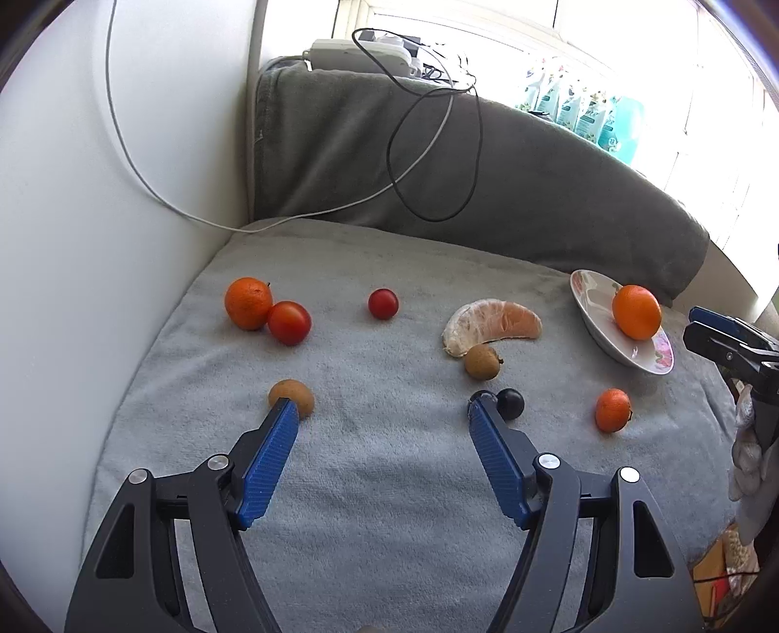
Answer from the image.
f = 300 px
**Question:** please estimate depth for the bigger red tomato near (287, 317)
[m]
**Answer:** 0.206 meters, roughly.

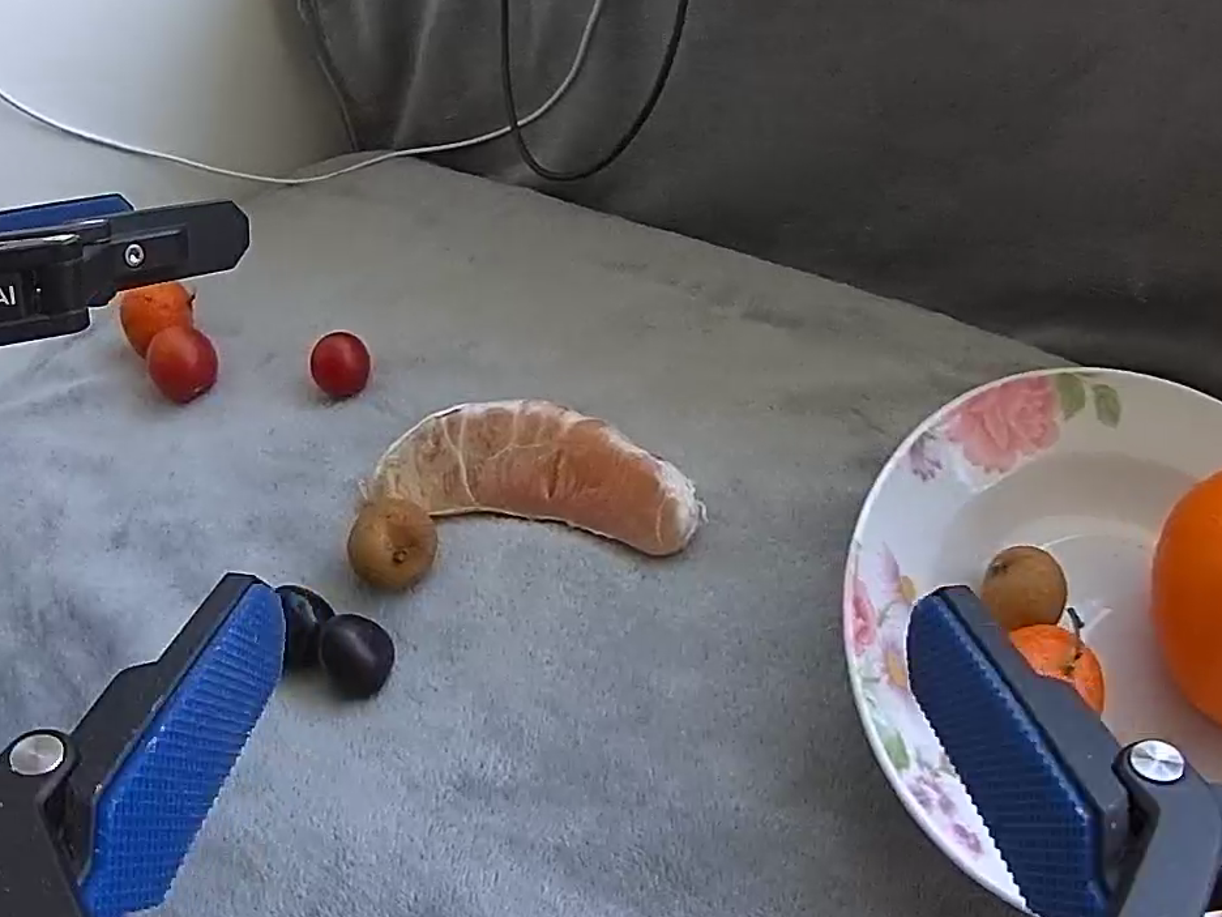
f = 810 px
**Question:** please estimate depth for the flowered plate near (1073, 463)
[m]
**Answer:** 0.220 meters, roughly.

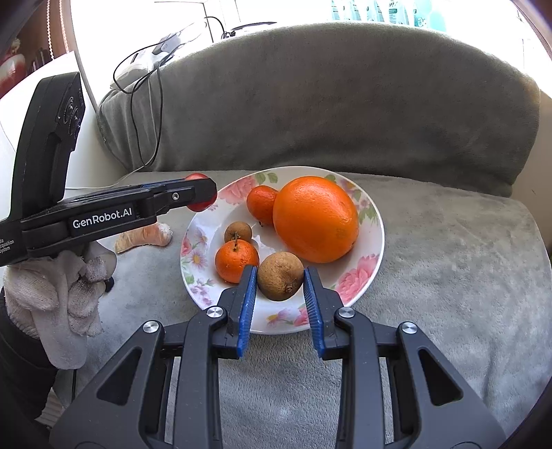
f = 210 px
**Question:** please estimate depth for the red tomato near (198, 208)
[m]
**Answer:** 0.164 meters, roughly.

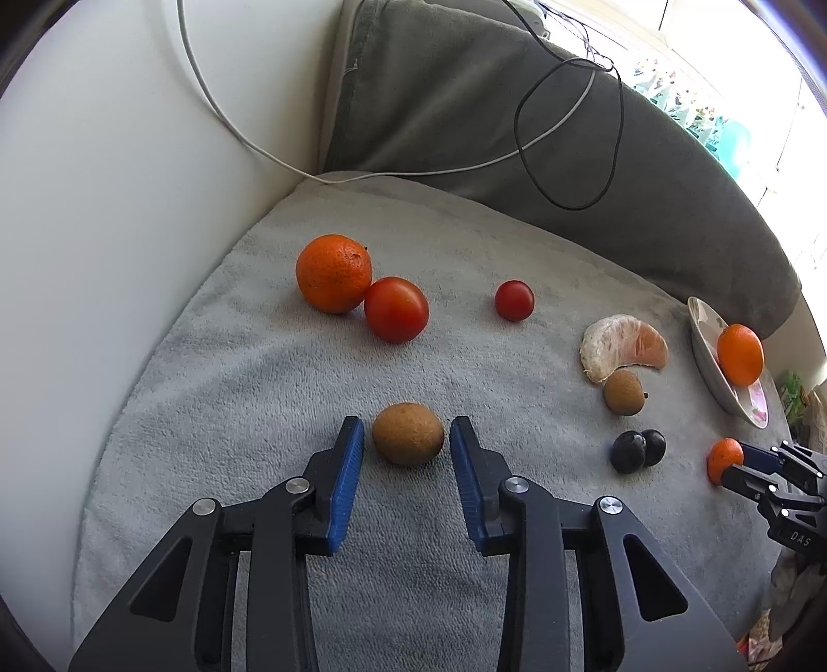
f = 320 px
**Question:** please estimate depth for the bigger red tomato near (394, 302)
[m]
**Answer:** 0.147 meters, roughly.

